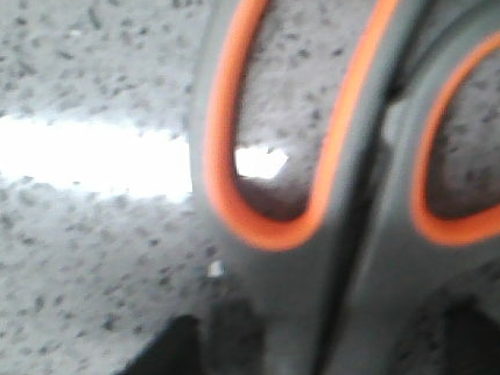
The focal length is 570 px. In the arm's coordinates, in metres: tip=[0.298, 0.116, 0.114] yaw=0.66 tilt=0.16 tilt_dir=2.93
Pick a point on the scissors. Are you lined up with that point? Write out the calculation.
Scissors: at (337, 276)
Going straight down, the gripper lands at: (333, 352)
Gap right in the image ~ 0.001 m
Gap up in the image ~ 0.018 m
Image right, in the arm's axes = (cos(yaw), sin(yaw)) = (cos(0.66), sin(0.66)) = (0.790, 0.613)
Image up, in the arm's axes = (-sin(yaw), cos(yaw)) = (-0.613, 0.790)
Move = gap right * image right + gap up * image up = 0.001 * (0.790, 0.613) + 0.018 * (-0.613, 0.790) = (-0.010, 0.015) m
Goal = tip + move = (0.298, 0.116) + (-0.010, 0.015) = (0.288, 0.131) m
Length of the move = sqrt((-0.010)**2 + 0.015**2) = 0.018 m
Lined up (within 0.02 m)? 0.018 < 0.02, so yes
